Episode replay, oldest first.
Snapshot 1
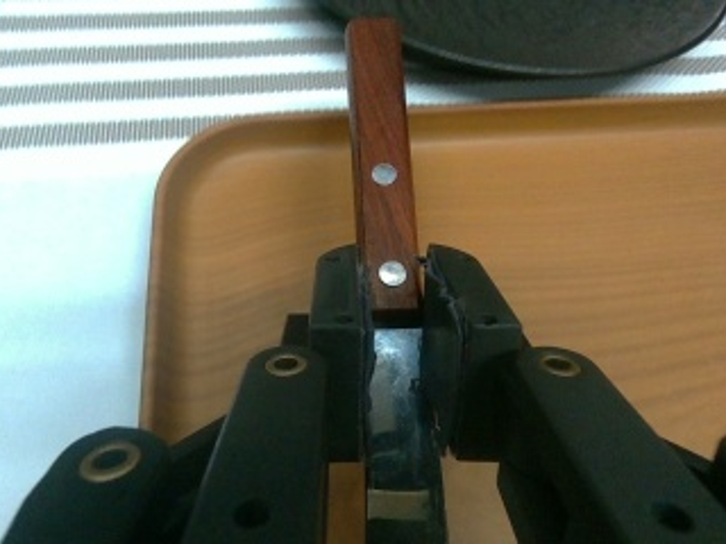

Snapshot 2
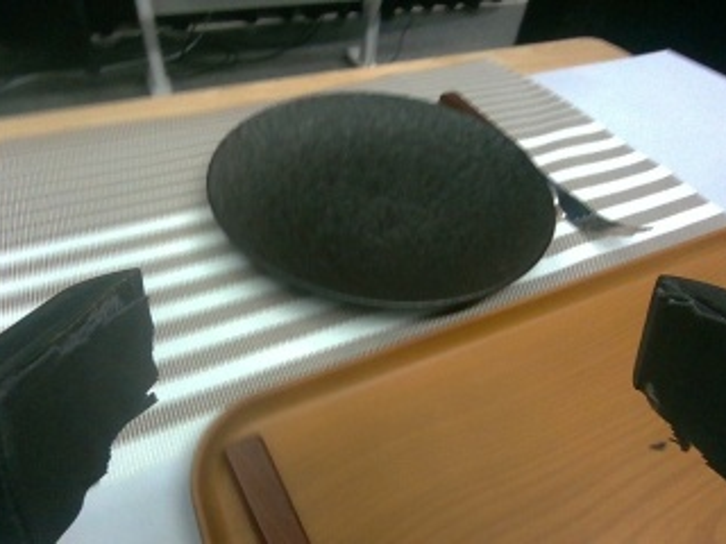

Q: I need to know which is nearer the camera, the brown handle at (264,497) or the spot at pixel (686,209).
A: The brown handle at (264,497).
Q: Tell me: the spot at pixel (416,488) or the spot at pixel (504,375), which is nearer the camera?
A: The spot at pixel (416,488).
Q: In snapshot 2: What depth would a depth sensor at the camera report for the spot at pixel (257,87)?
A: About 45.5 cm.
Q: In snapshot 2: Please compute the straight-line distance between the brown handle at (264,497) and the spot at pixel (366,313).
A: About 10.2 cm.
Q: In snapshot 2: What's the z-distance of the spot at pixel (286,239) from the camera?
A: About 26.8 cm.
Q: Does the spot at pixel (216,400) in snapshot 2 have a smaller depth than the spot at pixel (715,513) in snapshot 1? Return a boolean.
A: False
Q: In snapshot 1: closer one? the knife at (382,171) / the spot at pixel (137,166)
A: The knife at (382,171).
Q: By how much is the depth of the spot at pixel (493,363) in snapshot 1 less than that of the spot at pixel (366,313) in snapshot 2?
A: 17.6 cm.
